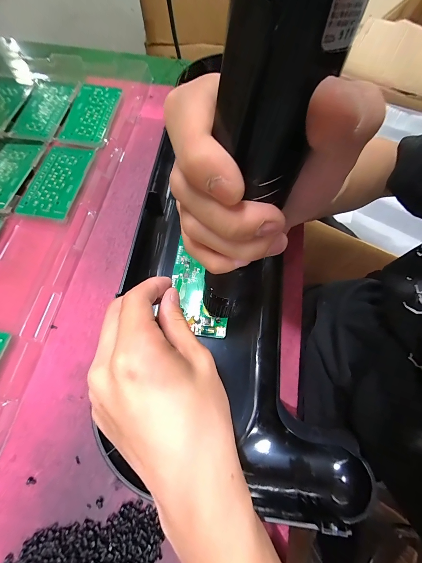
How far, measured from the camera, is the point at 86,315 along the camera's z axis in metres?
0.25

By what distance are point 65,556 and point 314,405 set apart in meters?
0.32

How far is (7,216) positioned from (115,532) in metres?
0.32

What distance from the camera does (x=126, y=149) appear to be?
1.107 feet

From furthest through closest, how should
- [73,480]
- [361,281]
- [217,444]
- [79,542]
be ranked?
[361,281]
[73,480]
[79,542]
[217,444]

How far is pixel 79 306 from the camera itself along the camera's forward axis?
0.26m

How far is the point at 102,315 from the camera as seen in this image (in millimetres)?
255

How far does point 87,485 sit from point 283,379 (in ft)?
0.59

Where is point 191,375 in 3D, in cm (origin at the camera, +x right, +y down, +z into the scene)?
(-1.0, 5.0, 13.9)

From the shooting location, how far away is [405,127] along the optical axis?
0.77m

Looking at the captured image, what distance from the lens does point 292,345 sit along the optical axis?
0.797 feet

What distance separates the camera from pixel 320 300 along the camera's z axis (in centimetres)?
44.7

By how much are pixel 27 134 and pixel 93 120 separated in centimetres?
8.8

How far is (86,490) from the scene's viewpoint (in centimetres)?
20.1

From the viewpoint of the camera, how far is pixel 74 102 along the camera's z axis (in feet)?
1.17

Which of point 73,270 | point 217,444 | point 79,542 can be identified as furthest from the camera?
point 73,270

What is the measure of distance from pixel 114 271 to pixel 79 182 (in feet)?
0.41

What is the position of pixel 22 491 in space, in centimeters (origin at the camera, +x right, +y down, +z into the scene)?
(-14.6, 16.3, 19.9)

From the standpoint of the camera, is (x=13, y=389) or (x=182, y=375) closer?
(x=182, y=375)

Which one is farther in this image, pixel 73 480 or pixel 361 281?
pixel 361 281

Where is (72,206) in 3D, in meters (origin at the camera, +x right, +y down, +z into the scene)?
(-0.157, -0.085, 0.293)

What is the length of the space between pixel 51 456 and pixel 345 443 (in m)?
0.23
